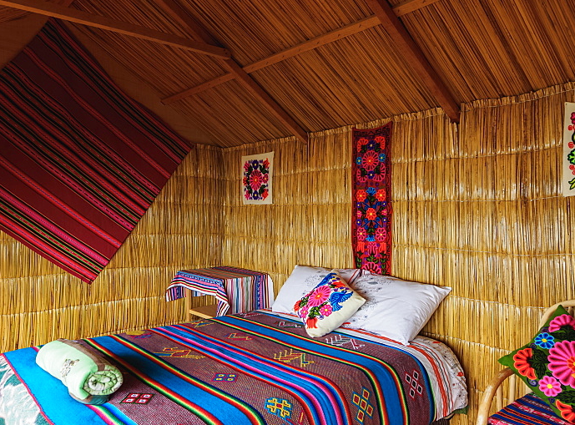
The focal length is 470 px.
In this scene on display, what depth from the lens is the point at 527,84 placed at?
274cm

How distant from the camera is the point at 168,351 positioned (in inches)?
108

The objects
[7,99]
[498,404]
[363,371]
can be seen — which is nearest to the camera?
[363,371]

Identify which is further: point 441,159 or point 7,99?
point 7,99

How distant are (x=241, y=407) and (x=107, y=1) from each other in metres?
3.20

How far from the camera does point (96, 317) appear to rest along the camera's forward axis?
4.32m

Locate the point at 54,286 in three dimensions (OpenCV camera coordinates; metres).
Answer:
(-2.01, 0.64, 4.09)

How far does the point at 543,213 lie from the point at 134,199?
3413mm

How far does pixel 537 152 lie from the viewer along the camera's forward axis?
8.97 ft

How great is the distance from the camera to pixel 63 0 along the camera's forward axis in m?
3.75

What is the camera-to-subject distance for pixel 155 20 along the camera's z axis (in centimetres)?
364

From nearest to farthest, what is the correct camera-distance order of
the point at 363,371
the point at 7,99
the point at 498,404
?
the point at 363,371 → the point at 498,404 → the point at 7,99

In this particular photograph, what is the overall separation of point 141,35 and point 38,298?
7.75 ft

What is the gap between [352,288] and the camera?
3379 millimetres

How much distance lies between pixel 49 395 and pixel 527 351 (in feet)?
7.33

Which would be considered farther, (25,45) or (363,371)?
(25,45)

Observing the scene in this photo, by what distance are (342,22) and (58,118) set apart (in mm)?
2584

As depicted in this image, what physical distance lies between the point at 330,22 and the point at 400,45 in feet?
1.66

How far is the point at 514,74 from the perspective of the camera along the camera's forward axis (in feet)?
8.89

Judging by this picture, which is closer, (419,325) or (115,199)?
(419,325)

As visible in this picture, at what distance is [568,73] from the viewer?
2559mm

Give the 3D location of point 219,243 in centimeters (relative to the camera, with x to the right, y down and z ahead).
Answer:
(-75, 34, 515)

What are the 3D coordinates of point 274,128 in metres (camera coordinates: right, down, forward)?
(-0.12, -0.78, 4.38)
